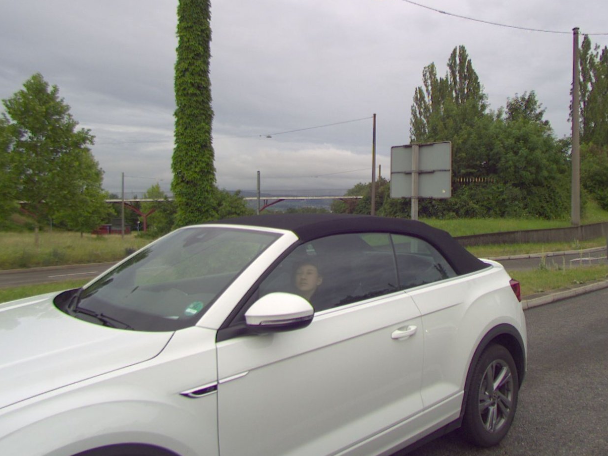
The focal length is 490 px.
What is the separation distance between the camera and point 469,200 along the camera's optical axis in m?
32.1

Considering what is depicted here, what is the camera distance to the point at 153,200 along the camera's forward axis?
14918mm

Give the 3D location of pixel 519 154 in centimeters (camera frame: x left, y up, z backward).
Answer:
(-1426, 467, -3178)

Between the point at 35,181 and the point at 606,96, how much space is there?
232 ft

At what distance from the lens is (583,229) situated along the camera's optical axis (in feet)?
89.5

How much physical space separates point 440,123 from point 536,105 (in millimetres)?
9015

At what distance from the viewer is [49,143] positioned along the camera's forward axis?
1158 inches

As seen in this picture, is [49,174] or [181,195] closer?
[181,195]

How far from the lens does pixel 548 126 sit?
35.0 m

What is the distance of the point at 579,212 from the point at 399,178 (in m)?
18.6

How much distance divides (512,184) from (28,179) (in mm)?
30053

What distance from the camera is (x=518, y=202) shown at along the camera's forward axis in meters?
31.5

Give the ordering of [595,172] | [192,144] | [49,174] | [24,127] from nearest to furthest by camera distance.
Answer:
1. [192,144]
2. [49,174]
3. [24,127]
4. [595,172]

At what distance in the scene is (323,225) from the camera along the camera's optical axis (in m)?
2.62

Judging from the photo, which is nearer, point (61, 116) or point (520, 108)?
point (61, 116)

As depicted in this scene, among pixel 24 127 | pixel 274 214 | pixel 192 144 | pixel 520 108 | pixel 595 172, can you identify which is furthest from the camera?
pixel 595 172

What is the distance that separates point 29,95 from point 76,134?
3188 millimetres

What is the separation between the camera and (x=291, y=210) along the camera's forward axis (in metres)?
3.12

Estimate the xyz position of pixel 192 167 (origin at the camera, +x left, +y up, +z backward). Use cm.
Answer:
(317, 168, -1419)

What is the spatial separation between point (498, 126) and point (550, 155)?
14.2 feet

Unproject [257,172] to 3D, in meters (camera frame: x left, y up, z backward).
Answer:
(1.52, 1.78, -16.29)

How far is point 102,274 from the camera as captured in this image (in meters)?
3.16

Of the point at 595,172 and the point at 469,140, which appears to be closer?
the point at 469,140
